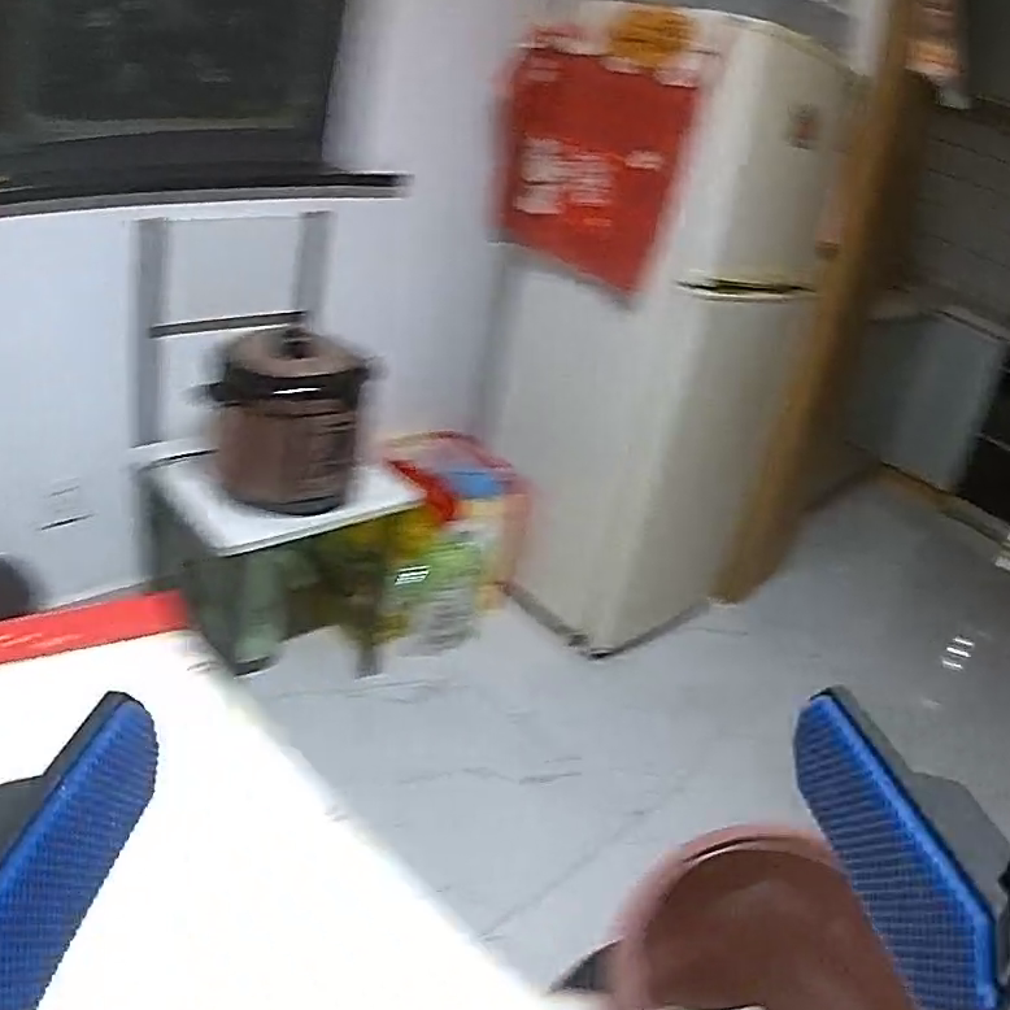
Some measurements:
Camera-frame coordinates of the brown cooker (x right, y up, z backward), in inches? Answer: (-11.4, 2.4, -47.8)
